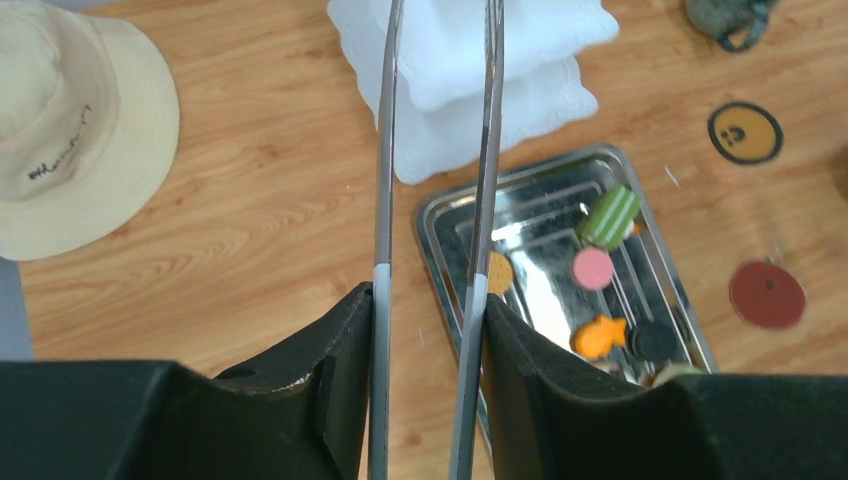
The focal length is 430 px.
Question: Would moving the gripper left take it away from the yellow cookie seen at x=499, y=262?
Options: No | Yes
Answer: Yes

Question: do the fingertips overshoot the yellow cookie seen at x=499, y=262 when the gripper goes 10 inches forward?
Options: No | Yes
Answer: Yes

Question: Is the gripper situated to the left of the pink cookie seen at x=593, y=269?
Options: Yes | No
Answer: Yes

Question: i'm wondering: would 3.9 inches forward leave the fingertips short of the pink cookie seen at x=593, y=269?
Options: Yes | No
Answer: Yes

